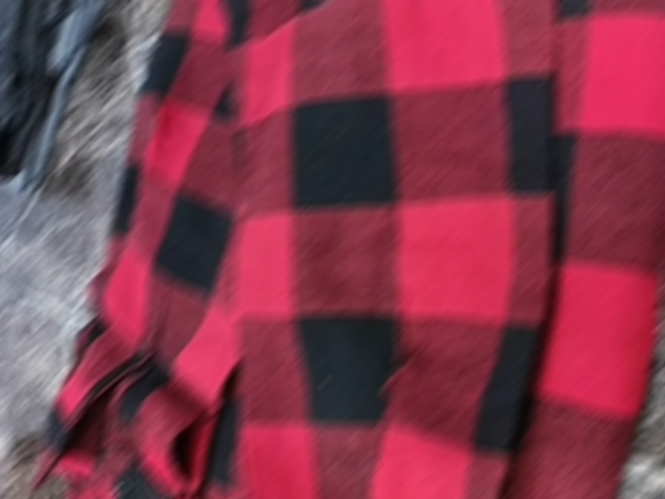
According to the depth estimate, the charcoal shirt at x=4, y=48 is 36.0 cm from the camera.
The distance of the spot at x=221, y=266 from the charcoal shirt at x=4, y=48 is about 24.8 cm.
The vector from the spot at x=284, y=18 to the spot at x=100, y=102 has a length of 17.9 cm.
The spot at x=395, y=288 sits 19.8 cm from the camera.
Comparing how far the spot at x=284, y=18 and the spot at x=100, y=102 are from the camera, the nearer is the spot at x=284, y=18.
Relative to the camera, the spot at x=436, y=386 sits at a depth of 17.9 cm.
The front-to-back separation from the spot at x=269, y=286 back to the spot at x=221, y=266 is 3.3 cm.
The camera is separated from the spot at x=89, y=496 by 29.3 cm.
